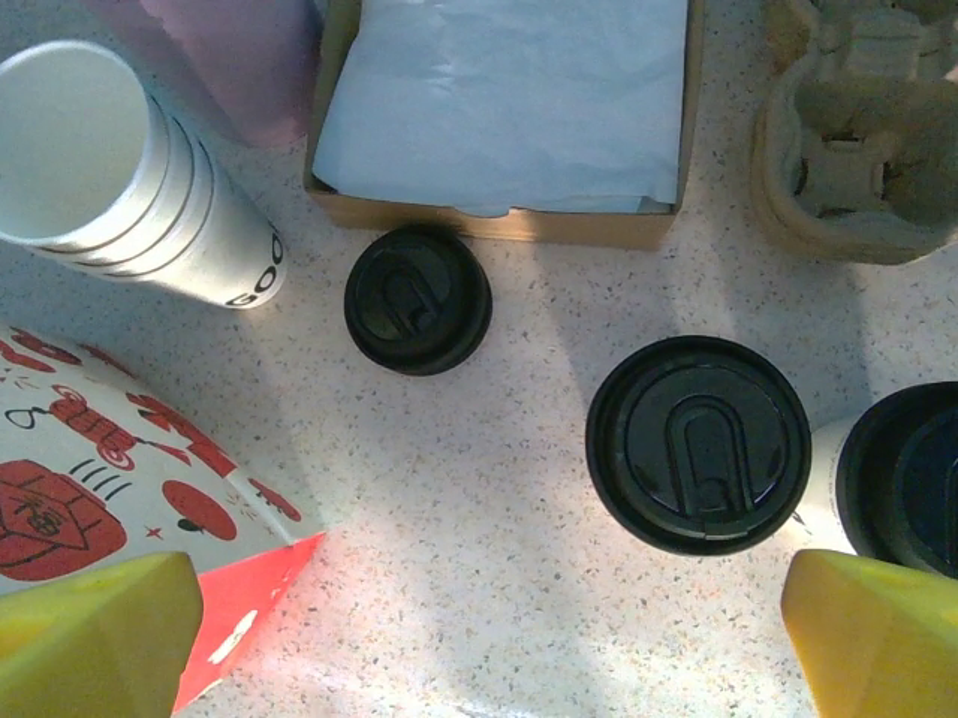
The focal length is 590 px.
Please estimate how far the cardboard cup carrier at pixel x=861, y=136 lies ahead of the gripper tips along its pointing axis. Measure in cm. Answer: about 26.3 centimetres
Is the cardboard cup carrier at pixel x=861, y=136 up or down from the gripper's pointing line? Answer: up
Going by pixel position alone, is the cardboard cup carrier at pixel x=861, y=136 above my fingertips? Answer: yes
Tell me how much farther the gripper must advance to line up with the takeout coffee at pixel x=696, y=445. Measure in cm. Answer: about 11.9 centimetres
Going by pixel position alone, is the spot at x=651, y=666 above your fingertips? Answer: no
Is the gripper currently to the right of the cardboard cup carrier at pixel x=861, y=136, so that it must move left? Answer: no
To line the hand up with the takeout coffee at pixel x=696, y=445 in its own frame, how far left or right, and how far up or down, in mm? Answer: right 80 millimetres; down 54 millimetres
